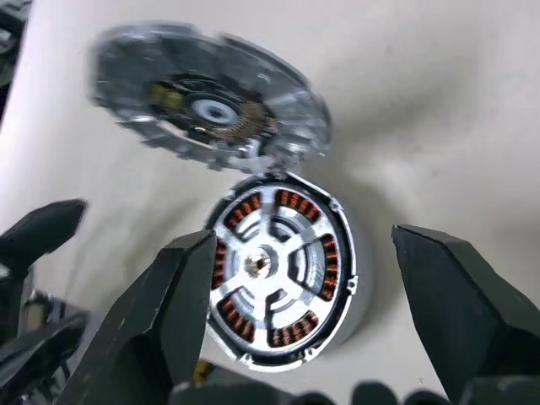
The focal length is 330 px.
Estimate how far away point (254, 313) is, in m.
0.165
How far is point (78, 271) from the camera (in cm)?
30.6
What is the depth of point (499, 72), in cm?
14.6
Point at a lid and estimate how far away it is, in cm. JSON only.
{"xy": [220, 101], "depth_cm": 12.8}
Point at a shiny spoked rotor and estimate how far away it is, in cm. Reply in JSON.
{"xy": [285, 278], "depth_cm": 16.0}
